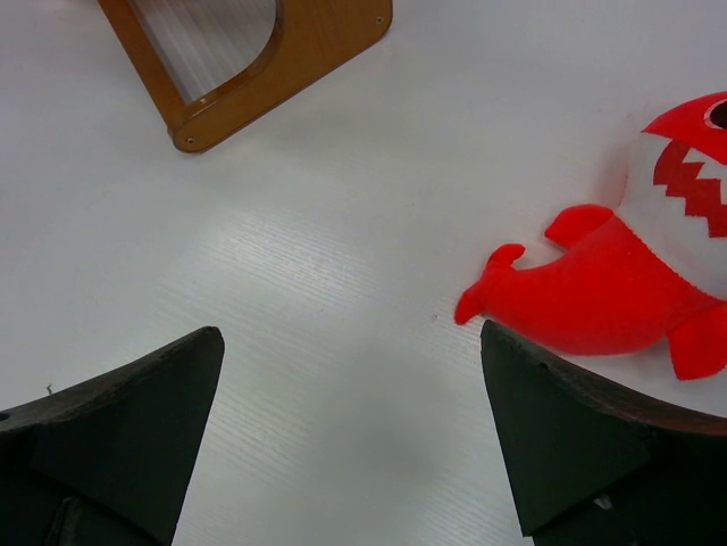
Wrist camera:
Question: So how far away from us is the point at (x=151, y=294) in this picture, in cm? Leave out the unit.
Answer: 33.6

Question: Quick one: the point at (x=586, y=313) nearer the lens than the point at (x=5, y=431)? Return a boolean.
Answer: False

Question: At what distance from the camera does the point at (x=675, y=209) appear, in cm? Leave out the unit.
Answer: 22.3

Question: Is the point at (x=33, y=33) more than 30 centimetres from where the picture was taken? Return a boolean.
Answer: True

